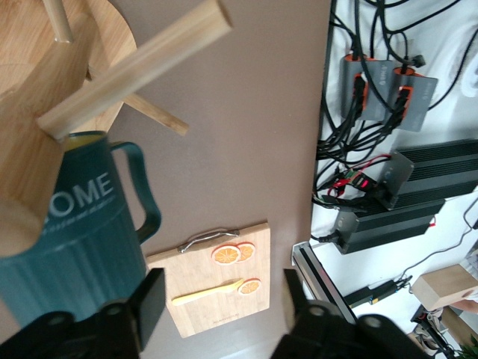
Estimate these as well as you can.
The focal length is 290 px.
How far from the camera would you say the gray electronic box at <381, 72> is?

39.5 centimeters

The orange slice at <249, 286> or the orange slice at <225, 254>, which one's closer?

the orange slice at <225, 254>

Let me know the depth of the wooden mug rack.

15.6 centimeters

